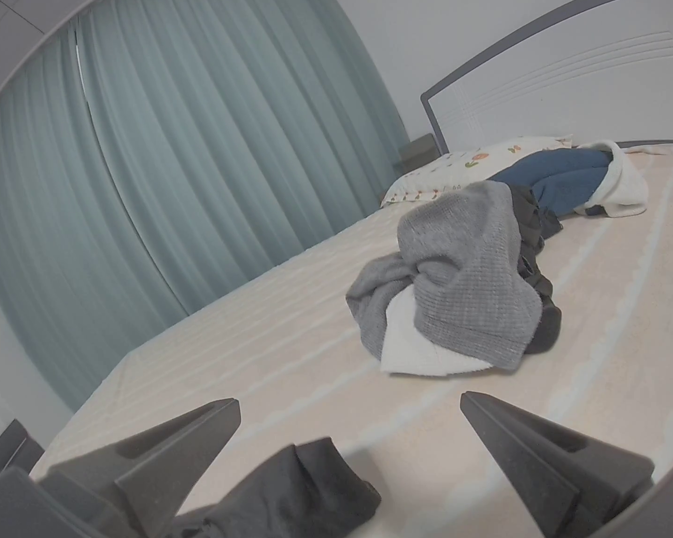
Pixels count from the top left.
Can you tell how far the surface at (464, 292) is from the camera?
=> 6 inches
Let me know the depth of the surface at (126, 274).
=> 46 inches
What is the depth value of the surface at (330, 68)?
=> 49 inches
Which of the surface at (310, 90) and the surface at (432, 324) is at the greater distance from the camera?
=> The surface at (310, 90)
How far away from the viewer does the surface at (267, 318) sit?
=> 19 inches
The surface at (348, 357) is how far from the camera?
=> 10 inches
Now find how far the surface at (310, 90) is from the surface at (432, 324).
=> 61 inches
